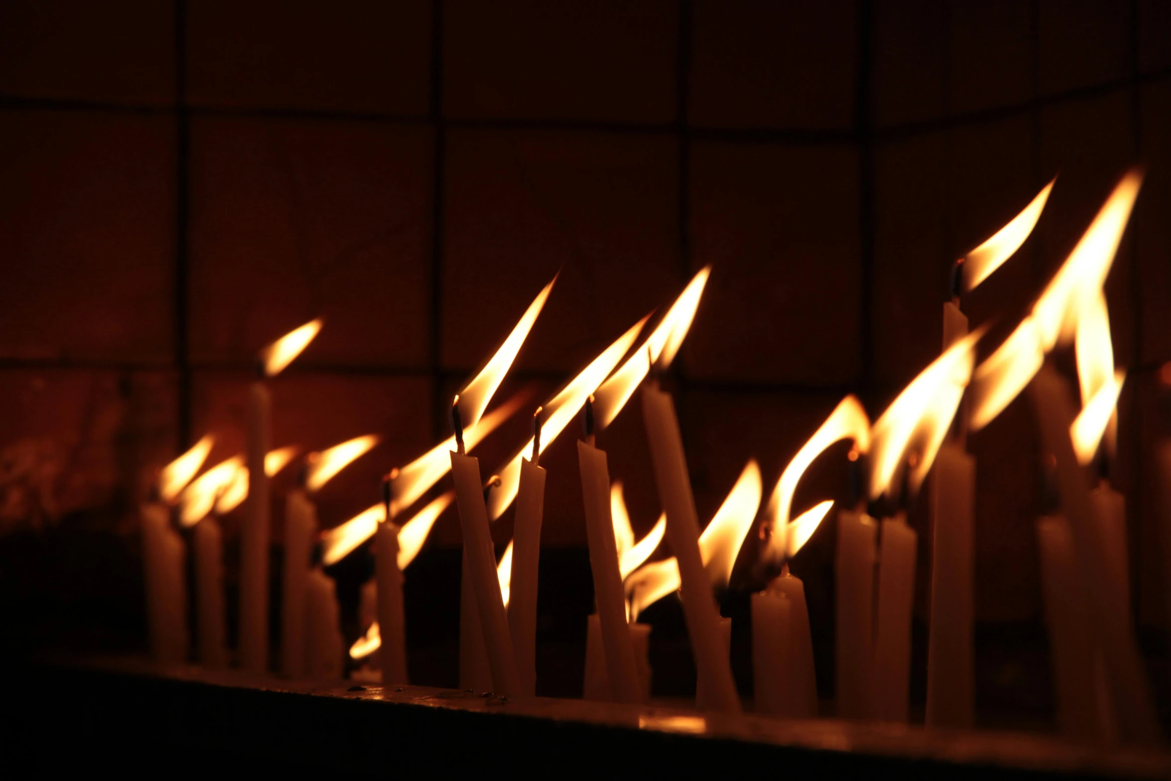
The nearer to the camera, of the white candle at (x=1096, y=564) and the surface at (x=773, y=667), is the white candle at (x=1096, y=564).
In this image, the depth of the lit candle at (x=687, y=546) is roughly 25.7 inches.
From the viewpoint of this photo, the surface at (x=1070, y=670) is 25.4 inches away.
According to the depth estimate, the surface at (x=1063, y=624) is 25.6 inches from the camera.
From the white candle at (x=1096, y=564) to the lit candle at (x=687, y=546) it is 6.2 inches.
